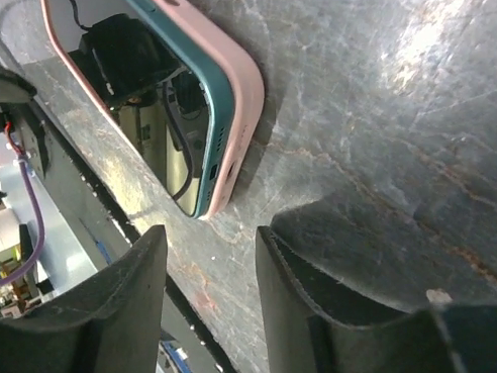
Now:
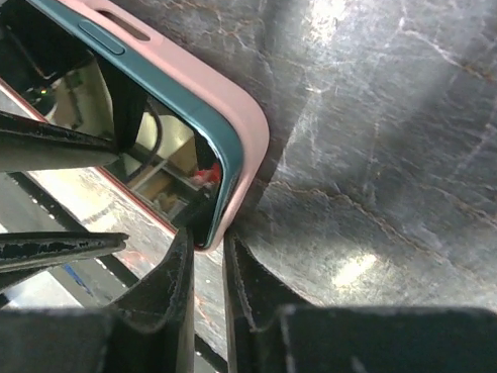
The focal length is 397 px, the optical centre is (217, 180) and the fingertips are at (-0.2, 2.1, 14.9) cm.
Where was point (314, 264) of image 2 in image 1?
[300, 232]
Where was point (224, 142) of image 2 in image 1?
[216, 90]
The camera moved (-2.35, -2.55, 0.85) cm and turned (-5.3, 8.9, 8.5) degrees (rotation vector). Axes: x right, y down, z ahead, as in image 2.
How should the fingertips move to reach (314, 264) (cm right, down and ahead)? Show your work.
Match in image 1: (300, 232)
Lens distortion: small
Corrected for the turn = (300, 232) rotated by (5.3, -8.9, -8.5) degrees = (241, 186)
Parallax in y = 186 - 264 = -78 px
Pixels from centre = 186 - 180 = 6 px
Depth = (focal length × move down - pixels from centre × move ahead) / parallax = (397 × (-2.55) - 6 × 0.85) / (-78) = (-1012.35 - 5.1) / (-78) = -1017.45 / (-78) = 13.0 cm
Right of the camera = (x - centre x) × depth / focal length = (314 - 217) × 13.0 / 397 = 3.2 cm
Down from the camera = (y - centre y) × depth / focal length = (264 - 180) × 13.0 / 397 = 2.8 cm
Offset = (right, down, depth) - fingertips = (3.2, 2.8, 13.0) - (-0.2, 2.1, 14.9) = (3.4, 0.7, -1.9) cm
Would closing now pinch that exact spot? maybe
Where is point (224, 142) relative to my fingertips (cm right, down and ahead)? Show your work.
Match in image 1: (216, 90)
Lens distortion: small
Corrected for the turn = (216, 90) rotated by (5.3, -8.9, -8.5) degrees = (136, 55)
Parallax in x = 136 - 224 = -88 px
Pixels from centre = 136 - 217 = -81 px
Depth = (focal length × move right - pixels from centre × move ahead) / parallax = (397 × (-2.35) - (-81) × 0.85) / (-88) = (-932.95 - (-68.85)) / (-88) = -864.1 / (-88) = 9.8 cm
Right of the camera = (x - centre x) × depth / focal length = (224 - 217) × 9.8 / 397 = 0.2 cm
Down from the camera = (y - centre y) × depth / focal length = (142 - 180) × 9.8 / 397 = -0.9 cm
Offset = (right, down, depth) - fingertips = (0.2, -0.9, 9.8) - (-0.2, 2.1, 14.9) = (0.4, -3.0, -5.1) cm
Would closing now pinch that exact spot? no
